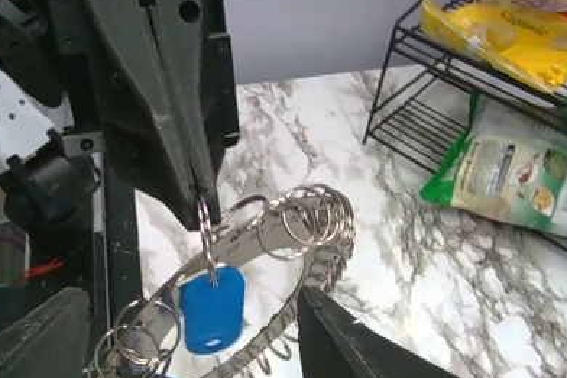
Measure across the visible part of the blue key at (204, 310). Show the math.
Real size ≈ 2.0 cm
Endpoints: (181, 310), (243, 310)
Apparent size = 243 - 181 = 62 px
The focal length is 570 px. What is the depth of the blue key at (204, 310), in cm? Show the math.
Distance from the camera = focal length × real size / apparent size = 570 × 2.0 / 62 = 18.4 cm
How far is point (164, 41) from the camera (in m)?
0.204
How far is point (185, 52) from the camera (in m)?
0.204
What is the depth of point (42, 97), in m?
0.367
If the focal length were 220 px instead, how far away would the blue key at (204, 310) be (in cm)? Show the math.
Distance from the camera = focal length × real size / apparent size = 220 × 2.0 / 62 = 7.1 cm
